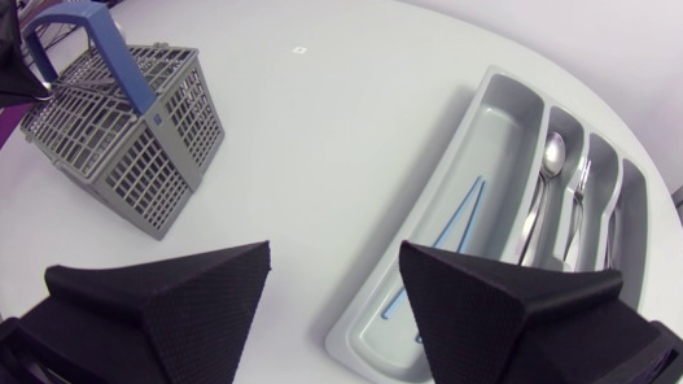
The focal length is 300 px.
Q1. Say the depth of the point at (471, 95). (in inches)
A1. Its depth is about 14.3 inches.

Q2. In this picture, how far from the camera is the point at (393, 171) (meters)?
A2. About 0.298 meters from the camera.

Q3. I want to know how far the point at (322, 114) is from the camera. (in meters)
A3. I'd estimate 0.336 meters.

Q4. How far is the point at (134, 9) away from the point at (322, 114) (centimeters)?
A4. Somewhere around 73.6 centimeters.

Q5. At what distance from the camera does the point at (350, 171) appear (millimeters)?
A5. The depth is 298 millimeters.

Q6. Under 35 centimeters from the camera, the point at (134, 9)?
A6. no

